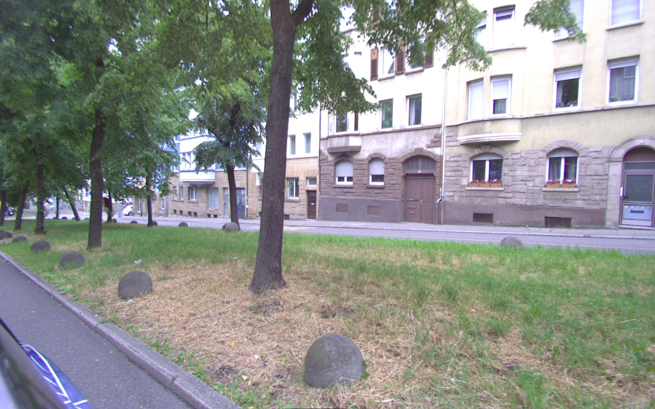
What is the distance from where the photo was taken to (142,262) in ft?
24.9

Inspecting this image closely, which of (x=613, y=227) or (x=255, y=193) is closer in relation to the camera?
(x=613, y=227)

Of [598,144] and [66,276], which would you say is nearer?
[66,276]

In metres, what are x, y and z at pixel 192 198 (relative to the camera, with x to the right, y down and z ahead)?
(-14.12, -0.49, 37.07)

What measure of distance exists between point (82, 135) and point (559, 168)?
61.9 feet

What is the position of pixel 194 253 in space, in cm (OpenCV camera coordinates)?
(-291, 112, 776)

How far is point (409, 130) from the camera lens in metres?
19.4

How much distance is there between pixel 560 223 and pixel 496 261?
1173cm

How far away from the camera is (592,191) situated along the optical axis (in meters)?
14.0

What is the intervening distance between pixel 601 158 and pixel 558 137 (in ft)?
5.84

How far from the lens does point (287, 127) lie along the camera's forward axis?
15.1 ft

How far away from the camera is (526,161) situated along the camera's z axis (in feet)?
50.9

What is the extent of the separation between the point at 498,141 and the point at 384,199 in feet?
22.5

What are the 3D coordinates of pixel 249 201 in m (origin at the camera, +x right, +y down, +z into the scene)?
(-6.36, -0.17, 29.65)

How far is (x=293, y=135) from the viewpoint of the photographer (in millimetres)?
26033

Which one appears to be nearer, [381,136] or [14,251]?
[14,251]

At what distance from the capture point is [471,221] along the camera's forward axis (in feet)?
56.3

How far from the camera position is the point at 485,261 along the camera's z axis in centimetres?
594

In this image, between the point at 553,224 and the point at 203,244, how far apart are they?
14.8 meters

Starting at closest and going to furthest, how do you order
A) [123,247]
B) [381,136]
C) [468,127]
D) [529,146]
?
[123,247], [529,146], [468,127], [381,136]

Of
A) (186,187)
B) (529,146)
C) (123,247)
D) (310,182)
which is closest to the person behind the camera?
(123,247)

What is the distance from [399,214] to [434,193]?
2306mm

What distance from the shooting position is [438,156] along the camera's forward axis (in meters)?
18.3
